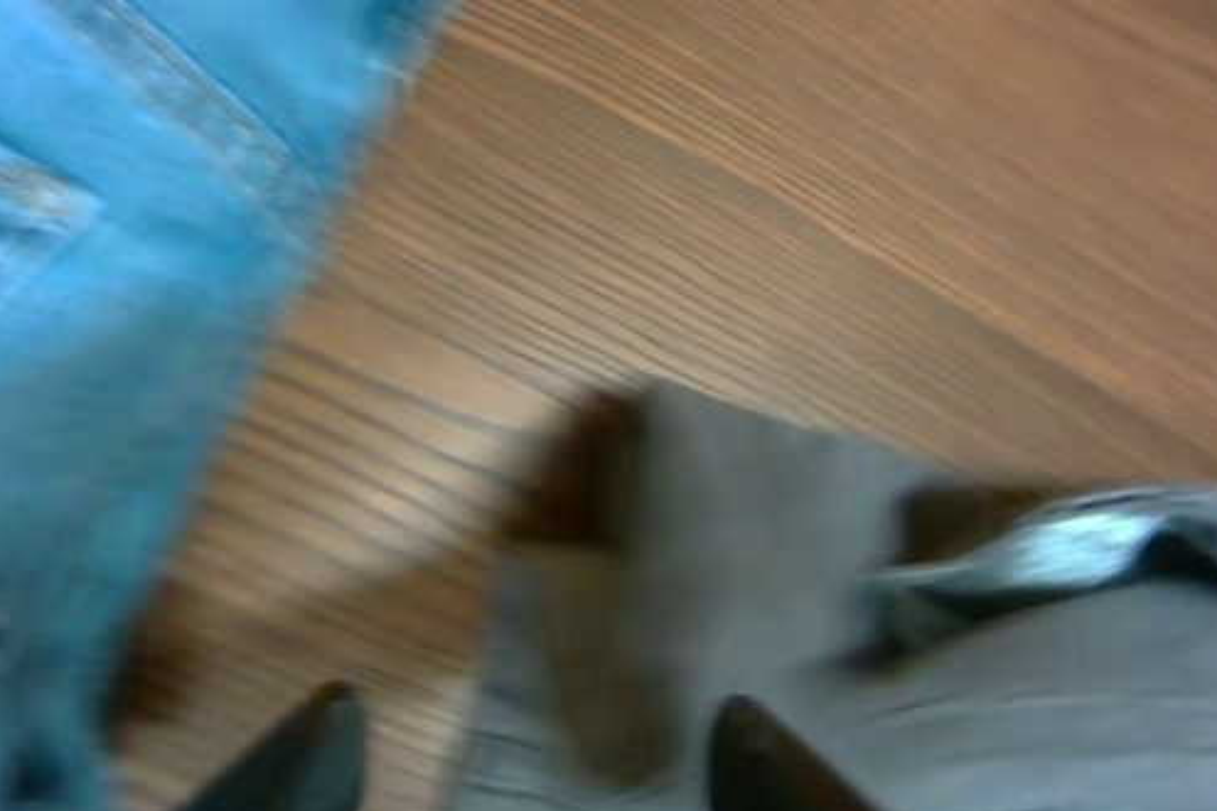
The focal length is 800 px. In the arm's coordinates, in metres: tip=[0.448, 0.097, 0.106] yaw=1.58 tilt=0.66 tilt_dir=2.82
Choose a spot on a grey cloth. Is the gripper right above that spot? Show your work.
Grey cloth: at (1063, 684)
Spot straight below the gripper: (427, 643)
Error right in the image ≈ 0.172 m
Error up in the image ≈ -0.011 m
Image right, in the arm's axes = (cos(yaw), sin(yaw)) = (cos(1.58), sin(1.58)) = (-0.009, 1.000)
Image up, in the arm's axes = (-sin(yaw), cos(yaw)) = (-1.000, -0.009)
Move = error right × image right + error up × image up = 0.172 × (-0.009, 1.000) + (-0.011) × (-1.000, -0.009) = (0.009, 0.172) m
New position = tip + move = (0.448, 0.097) + (0.009, 0.172) = (0.457, 0.269) m
Distance to move = √(0.009² + 0.172²) = 0.172 m
Lined up (within 0.02 m)? 0.172 ≥ 0.02, so no
